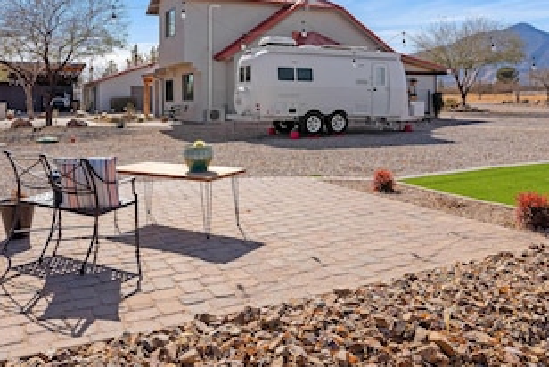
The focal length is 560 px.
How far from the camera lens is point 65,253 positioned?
5.20 metres

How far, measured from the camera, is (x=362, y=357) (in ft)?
11.0

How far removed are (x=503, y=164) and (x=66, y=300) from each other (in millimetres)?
9508

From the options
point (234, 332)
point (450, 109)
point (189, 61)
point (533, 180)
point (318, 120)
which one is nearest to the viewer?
point (234, 332)

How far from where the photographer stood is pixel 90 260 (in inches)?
197

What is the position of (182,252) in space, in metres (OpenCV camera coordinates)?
(-0.87, 0.62, 5.29)

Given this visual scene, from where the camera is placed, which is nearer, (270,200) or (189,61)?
(270,200)

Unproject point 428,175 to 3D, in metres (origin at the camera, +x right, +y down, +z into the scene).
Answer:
(2.63, -0.18, 9.90)

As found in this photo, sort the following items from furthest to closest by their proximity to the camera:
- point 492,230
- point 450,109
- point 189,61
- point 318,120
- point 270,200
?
point 450,109 > point 189,61 > point 318,120 > point 270,200 > point 492,230

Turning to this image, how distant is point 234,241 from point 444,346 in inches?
104

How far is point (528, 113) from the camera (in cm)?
3421

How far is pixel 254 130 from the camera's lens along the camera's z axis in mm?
20260

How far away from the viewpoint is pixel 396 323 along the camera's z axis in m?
3.65

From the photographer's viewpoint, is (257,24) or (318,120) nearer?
(318,120)

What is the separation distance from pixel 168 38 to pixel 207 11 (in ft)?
8.39

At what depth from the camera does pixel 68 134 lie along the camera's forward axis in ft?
64.5

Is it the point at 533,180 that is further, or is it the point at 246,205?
the point at 533,180

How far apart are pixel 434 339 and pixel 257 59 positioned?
46.4ft

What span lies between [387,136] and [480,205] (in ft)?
36.1

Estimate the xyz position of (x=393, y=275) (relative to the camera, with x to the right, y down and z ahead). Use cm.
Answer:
(95, 72, 474)

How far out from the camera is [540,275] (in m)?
4.66

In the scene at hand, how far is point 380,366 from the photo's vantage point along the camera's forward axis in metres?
3.27

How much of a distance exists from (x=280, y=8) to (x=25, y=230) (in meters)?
20.3
